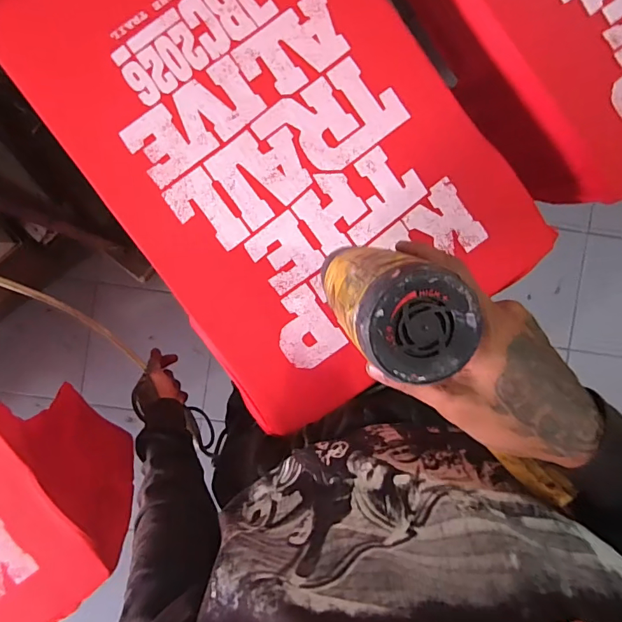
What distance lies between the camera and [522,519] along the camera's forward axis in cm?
29.3

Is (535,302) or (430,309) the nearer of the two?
(430,309)

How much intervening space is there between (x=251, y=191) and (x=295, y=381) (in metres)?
0.229

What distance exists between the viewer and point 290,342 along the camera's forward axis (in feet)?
1.689

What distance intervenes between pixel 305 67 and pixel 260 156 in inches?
4.47

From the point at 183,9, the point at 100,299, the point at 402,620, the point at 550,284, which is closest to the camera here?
the point at 402,620

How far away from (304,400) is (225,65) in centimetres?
39.8

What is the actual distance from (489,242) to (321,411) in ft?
0.926

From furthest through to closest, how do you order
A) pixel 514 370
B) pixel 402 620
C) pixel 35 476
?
pixel 35 476 > pixel 514 370 > pixel 402 620

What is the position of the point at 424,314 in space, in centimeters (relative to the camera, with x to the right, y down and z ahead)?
(6.3, 0.0, 25.3)

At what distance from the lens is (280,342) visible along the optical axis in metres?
0.514

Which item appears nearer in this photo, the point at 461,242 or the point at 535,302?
the point at 461,242

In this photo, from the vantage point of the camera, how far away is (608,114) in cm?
52.4

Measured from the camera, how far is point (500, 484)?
1.065 feet

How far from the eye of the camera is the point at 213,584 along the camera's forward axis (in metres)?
0.276

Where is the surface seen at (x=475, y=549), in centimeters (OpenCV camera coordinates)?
(9.2, 13.5, 26.8)

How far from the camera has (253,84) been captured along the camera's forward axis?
1.537 feet

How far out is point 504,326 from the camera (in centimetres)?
27.6

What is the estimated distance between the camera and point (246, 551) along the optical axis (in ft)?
0.953

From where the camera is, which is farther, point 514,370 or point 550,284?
point 550,284

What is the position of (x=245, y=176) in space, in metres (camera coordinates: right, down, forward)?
(-0.078, -0.158, 0.482)

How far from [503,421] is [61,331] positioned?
131.9 cm

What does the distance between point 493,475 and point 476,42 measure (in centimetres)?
49.4
